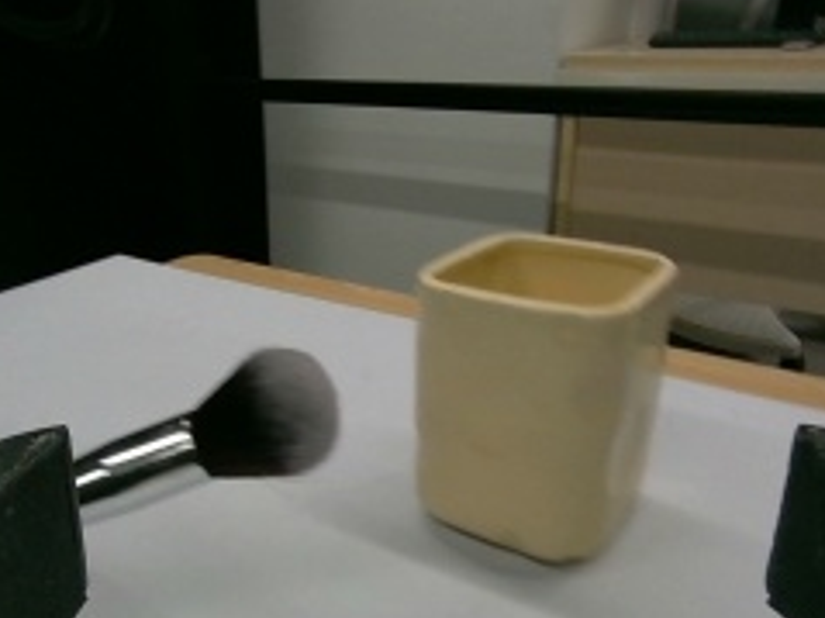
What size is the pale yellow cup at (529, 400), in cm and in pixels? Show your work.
Physical span ≈ 13.1 cm
Edges: (508, 548), (552, 240)
Span in pixels = √((552 − 508)² + (548 − 240)²) = 311 px
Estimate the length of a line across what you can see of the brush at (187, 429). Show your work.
Physical span ≈ 6.6 cm
Edges: (96, 448), (336, 400)
Span in pixels = √((336 − 96)² + (448 − 400)²) = 245 px
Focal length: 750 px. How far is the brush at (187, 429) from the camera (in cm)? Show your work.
Distance = focal length × physical span ÷ span in pixels = 750 × 6.6 ÷ 245 = 20.2 cm
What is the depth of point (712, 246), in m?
1.41
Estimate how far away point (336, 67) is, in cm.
162.9
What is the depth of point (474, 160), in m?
1.58
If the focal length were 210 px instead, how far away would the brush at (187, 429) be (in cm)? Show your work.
Distance = focal length × physical span ÷ span in pixels = 210 × 6.6 ÷ 245 = 5.7 cm
